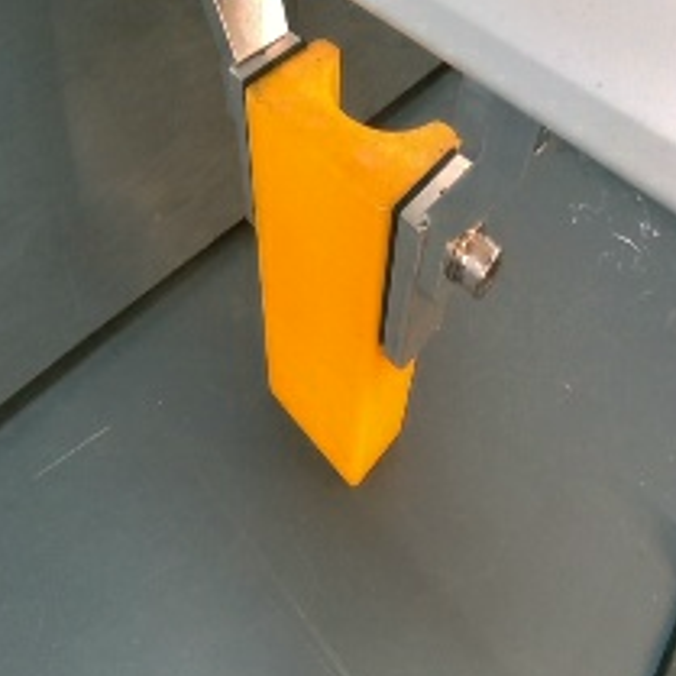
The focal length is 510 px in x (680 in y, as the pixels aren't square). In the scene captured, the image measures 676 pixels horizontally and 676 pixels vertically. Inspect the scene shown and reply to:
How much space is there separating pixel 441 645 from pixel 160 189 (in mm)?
175

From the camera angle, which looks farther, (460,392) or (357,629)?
(460,392)

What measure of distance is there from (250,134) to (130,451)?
0.353 ft

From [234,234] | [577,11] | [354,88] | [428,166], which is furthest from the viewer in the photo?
[354,88]

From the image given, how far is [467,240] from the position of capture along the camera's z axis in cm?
11.3

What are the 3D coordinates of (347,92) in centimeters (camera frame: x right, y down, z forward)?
(0.5, -9.9, 27.3)

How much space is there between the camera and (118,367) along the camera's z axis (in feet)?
0.678

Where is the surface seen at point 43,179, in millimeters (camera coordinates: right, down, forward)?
(-115, -46, 192)

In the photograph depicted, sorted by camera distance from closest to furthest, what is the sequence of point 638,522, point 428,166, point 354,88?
point 428,166 → point 638,522 → point 354,88

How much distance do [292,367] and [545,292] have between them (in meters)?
0.131

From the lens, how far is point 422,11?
0.082 metres

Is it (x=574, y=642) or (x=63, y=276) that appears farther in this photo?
(x=63, y=276)

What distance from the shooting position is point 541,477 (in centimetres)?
19.2

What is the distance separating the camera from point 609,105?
0.222ft

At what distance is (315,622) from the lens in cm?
16.3

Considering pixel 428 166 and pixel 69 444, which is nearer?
pixel 428 166

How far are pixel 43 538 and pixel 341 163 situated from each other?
0.144m

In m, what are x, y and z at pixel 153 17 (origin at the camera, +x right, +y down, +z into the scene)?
(-0.079, -0.103, 0.215)

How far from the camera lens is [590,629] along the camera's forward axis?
0.167 metres

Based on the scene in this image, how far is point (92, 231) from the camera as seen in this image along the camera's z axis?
20.2 centimetres

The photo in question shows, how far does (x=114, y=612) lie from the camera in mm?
160

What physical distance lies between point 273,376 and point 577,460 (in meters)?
0.119

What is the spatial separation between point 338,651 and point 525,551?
0.071 metres
